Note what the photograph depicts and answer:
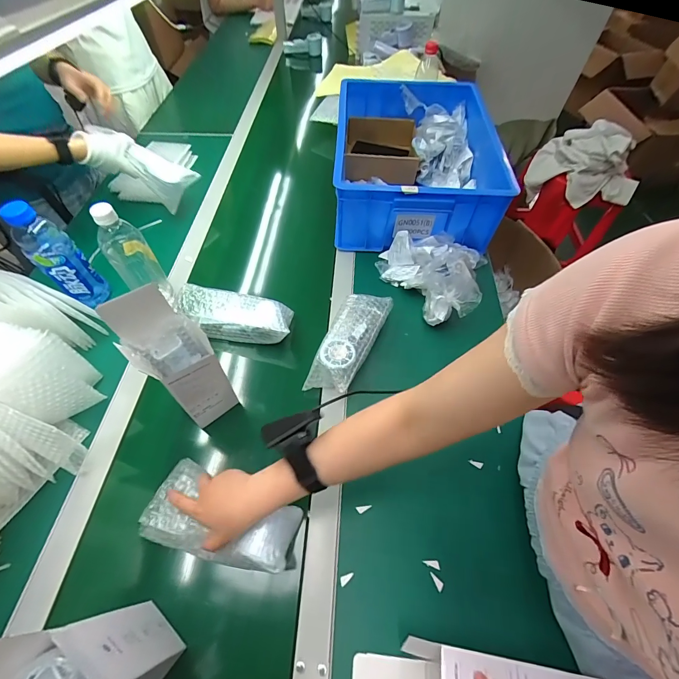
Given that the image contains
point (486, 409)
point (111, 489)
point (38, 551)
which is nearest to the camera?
point (486, 409)

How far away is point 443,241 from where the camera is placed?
0.70 m

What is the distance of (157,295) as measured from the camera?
412 mm

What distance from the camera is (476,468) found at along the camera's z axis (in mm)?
523

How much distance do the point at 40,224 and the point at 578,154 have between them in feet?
4.81

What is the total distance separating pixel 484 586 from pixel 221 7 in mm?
2241

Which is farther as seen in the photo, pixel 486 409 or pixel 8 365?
pixel 8 365

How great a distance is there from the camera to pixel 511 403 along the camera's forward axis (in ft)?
0.97

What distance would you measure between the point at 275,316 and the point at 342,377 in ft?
0.54

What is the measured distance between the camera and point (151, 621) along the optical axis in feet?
1.31

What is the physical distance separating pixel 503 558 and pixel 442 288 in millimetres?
417

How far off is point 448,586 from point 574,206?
4.303 ft

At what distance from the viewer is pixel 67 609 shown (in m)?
0.60

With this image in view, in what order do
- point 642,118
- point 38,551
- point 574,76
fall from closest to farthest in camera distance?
point 38,551
point 574,76
point 642,118

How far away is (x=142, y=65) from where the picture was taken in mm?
983

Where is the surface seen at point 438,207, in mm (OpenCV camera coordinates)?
(187, -251, 648)

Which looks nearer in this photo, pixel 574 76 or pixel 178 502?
pixel 178 502

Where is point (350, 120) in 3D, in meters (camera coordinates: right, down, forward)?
(0.030, -0.590, 0.914)

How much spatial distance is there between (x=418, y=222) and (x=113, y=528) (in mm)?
876

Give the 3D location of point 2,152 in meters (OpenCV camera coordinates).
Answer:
(-0.593, -0.330, 0.595)

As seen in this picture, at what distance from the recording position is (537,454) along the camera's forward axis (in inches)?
18.04

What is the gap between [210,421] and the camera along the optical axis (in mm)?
551

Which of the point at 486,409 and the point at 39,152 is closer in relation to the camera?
the point at 486,409
